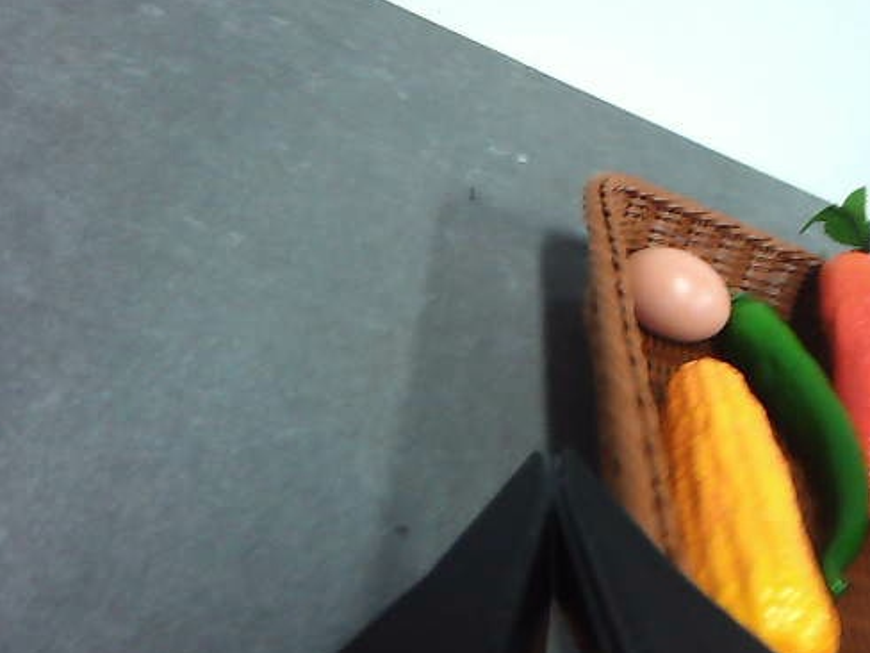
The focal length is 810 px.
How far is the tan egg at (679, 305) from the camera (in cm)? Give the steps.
Physical size ≈ 4.6 cm
Endpoints: (679, 250), (679, 341)
Size in pixels = 341 − 250 = 91 px
Depth = focal length × physical size ÷ size in pixels = 810 × 4.6 ÷ 91 = 40.9 cm
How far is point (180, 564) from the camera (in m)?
0.226
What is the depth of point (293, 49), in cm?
53.6
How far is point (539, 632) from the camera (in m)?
0.106
